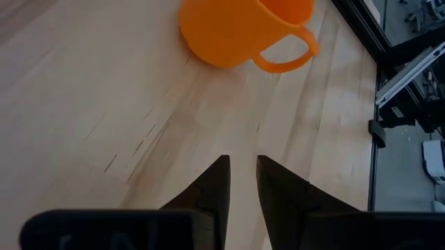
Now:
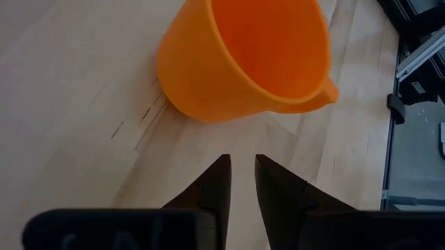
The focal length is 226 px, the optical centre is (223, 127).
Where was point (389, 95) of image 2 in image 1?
[369, 121]
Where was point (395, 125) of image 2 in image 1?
[378, 149]
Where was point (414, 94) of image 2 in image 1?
[393, 118]
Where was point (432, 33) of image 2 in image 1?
[406, 64]
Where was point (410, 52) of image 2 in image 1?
[388, 79]
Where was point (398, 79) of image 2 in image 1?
[378, 105]
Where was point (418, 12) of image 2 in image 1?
[392, 44]
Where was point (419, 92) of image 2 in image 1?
[398, 116]
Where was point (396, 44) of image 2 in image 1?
[375, 73]
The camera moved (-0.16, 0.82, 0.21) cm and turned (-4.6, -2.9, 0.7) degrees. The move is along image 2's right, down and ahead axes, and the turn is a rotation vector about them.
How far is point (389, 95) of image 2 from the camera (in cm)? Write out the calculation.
Match in image 1: (369, 121)
Lens distortion: small
Corrected for the turn = (369, 121) rotated by (4.6, 2.9, -0.7) degrees = (386, 100)
Shift in y = 100 − 95 = 5 px, too small to triangulate
Estimated depth ≈ 38.9 cm
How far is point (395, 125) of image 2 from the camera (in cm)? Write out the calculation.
Match in image 1: (378, 149)
Lens distortion: small
Corrected for the turn = (378, 149) rotated by (4.6, 2.9, -0.7) degrees = (395, 129)
Shift in y = 129 − 125 = 4 px, too small to triangulate
Estimated depth ≈ 39.3 cm
